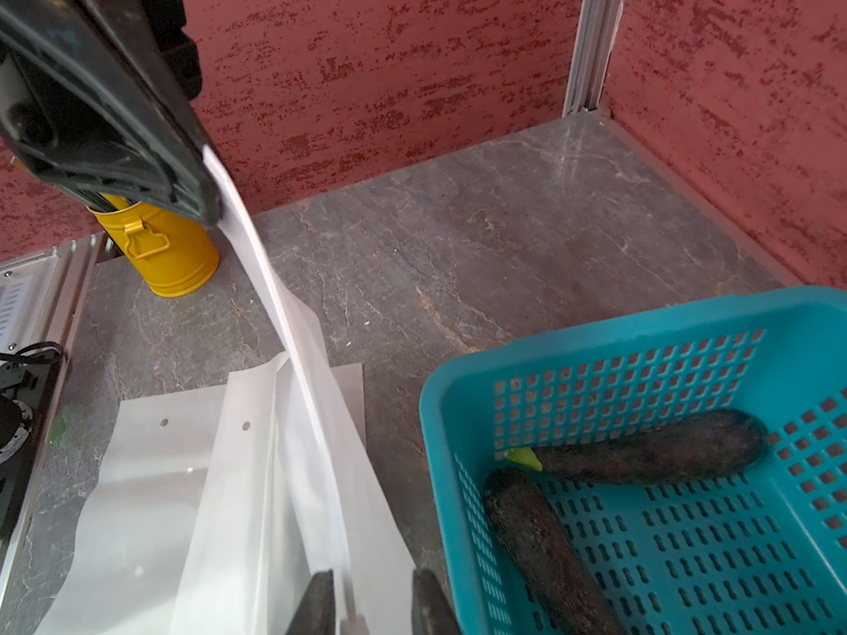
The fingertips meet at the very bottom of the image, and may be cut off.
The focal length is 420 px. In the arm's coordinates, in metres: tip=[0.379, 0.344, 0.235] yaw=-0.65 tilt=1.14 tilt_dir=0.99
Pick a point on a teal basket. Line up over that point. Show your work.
Teal basket: at (735, 568)
Spot straight below the gripper: (375, 598)
Error right in the image ≈ 0.200 m
Error up in the image ≈ 0.048 m
Image right, in the arm's axes = (cos(yaw), sin(yaw)) = (cos(-0.65), sin(-0.65)) = (0.796, -0.605)
Image up, in the arm's axes = (-sin(yaw), cos(yaw)) = (0.605, 0.796)
Move = error right × image right + error up × image up = 0.200 × (0.796, -0.605) + 0.048 × (0.605, 0.796) = (0.188, -0.083) m
Goal = tip + move = (0.379, 0.344) + (0.188, -0.083) = (0.567, 0.261) m
Distance to move = √(0.188² + (-0.083)²) = 0.206 m
Lined up already (within 0.02 m)? 0.206 ≥ 0.02, so no
